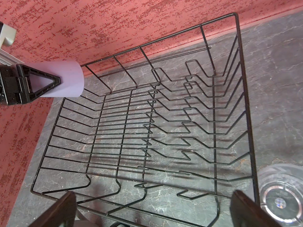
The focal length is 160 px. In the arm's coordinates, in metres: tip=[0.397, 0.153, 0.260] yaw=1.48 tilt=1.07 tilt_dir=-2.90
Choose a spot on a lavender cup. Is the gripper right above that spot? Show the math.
Lavender cup: pixel (71, 78)
Going straight down, the gripper lands at: (220, 204)
Offset right in the picture ≈ -0.252 m
Offset up in the picture ≈ 0.246 m
Picture right, in the arm's axes = (cos(yaw), sin(yaw)) = (cos(1.48), sin(1.48)) = (0.091, 0.996)
Picture up, in the arm's axes = (-sin(yaw), cos(yaw)) = (-0.996, 0.091)
Move = offset right · picture right + offset up · picture up = -0.252 · (0.091, 0.996) + 0.246 · (-0.996, 0.091) = (-0.268, -0.229) m
Target = tip + move = (0.397, 0.153) + (-0.268, -0.229) = (0.129, -0.076) m
Length of the move = √((-0.268)² + (-0.229)²) = 0.353 m
Lined up (within 0.02 m)? 0.353 ≥ 0.02, so no
